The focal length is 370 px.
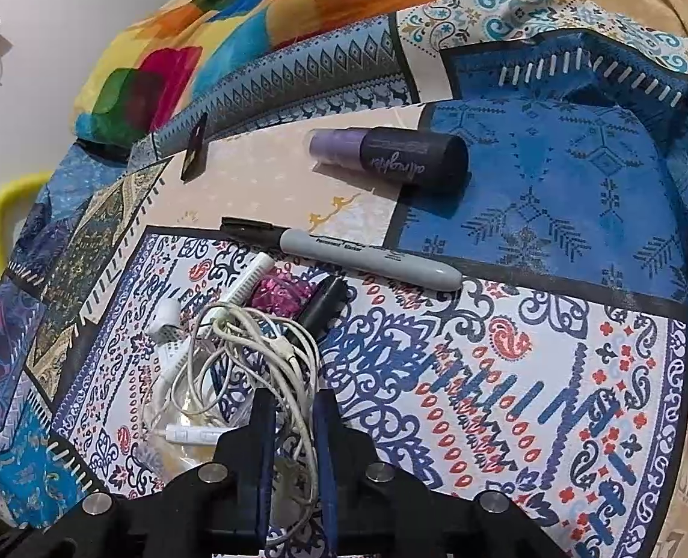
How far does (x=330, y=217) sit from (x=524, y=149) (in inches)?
3.92

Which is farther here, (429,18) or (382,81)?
(382,81)

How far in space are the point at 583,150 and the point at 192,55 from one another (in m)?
0.51

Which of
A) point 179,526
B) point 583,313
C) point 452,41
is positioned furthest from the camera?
point 452,41

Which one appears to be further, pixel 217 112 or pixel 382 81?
pixel 217 112

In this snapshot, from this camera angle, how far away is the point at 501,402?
110 millimetres

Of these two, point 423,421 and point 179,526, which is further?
point 423,421

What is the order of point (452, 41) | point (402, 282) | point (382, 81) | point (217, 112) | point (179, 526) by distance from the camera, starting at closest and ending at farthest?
point (179, 526) < point (402, 282) < point (452, 41) < point (382, 81) < point (217, 112)

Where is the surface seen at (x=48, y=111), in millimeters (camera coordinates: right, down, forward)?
(-988, -627, 891)

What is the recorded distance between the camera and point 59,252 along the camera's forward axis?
341 mm

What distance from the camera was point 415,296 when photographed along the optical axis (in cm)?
14.0

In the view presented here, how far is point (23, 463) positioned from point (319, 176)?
0.33 m

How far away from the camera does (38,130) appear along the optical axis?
2.850 ft

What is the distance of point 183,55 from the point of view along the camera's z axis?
17.46 inches

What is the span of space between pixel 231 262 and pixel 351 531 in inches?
6.06

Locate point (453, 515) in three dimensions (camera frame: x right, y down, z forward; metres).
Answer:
(0.026, 0.050, 0.066)

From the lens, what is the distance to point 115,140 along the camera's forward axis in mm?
509

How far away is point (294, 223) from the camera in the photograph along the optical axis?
0.18m

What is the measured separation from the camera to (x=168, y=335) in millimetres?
167

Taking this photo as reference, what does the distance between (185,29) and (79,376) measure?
55.6 centimetres

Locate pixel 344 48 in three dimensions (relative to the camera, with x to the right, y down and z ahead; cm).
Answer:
(0.7, -17.9, 24.9)

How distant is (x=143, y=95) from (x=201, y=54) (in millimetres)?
118

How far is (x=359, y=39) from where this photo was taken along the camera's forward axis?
241mm
